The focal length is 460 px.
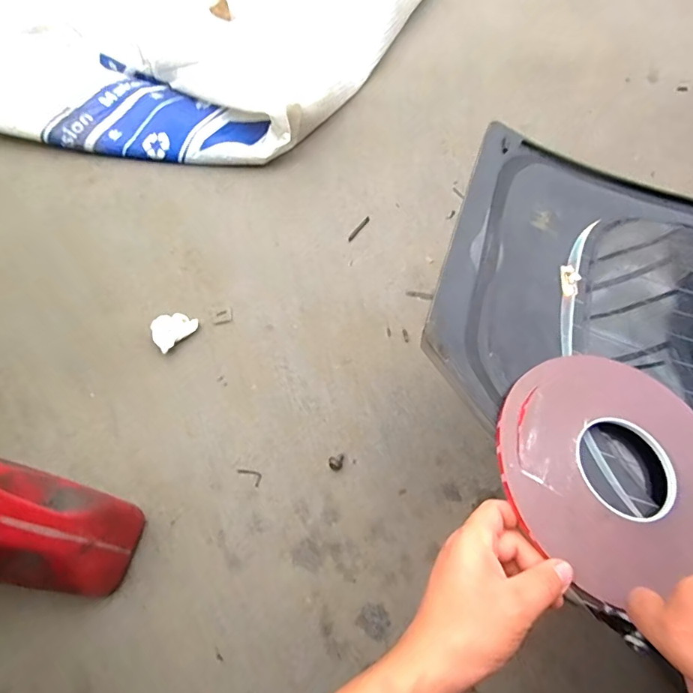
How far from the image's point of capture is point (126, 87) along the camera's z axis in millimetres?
944

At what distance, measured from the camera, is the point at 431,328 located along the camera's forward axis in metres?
0.393

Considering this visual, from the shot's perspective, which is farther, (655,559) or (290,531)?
(290,531)

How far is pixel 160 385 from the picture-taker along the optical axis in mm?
685

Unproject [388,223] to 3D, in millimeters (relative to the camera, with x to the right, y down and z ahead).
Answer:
(75, -217, 821)

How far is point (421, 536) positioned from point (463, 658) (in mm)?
314

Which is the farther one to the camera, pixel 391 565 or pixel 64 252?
pixel 64 252

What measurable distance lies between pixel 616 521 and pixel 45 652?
24.34 inches

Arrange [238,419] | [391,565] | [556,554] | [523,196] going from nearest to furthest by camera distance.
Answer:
[556,554], [523,196], [391,565], [238,419]

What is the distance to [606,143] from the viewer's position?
2.928 ft

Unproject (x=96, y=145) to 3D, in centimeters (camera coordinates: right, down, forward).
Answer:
(-48.8, -39.3, 90.7)

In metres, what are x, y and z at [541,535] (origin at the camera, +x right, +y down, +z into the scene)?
(0.137, 0.133, 0.327)

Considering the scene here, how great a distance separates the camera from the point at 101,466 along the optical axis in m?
0.630

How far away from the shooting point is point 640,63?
3.243 ft

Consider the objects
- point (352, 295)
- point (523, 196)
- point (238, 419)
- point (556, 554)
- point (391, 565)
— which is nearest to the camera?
point (556, 554)

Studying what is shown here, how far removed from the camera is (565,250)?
0.468m

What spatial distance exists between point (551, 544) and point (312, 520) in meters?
0.338

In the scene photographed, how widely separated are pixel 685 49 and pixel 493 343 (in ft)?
3.483

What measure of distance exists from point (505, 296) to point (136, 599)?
0.543 meters

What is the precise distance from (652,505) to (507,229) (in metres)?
0.272

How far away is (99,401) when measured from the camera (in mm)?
677

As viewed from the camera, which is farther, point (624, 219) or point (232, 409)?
point (232, 409)

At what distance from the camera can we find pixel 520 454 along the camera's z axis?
0.352 metres
